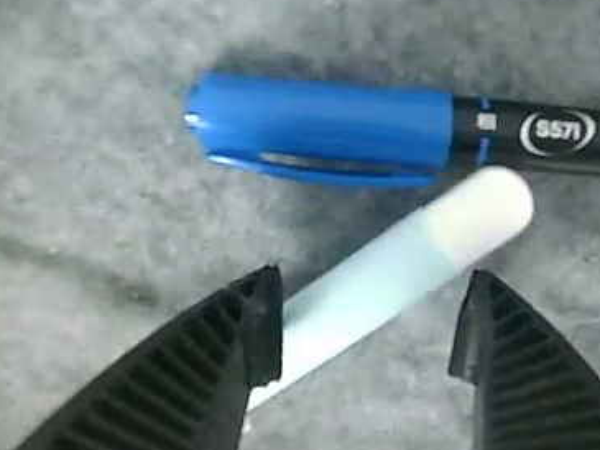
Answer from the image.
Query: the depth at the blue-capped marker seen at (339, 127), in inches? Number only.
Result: 4.7
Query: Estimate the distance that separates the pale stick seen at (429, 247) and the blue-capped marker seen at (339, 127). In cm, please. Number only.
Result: 2.5
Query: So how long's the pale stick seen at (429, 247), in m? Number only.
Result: 0.051
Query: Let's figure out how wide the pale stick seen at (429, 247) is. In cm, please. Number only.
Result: 1.3
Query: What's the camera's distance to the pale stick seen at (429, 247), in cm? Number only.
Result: 12.1
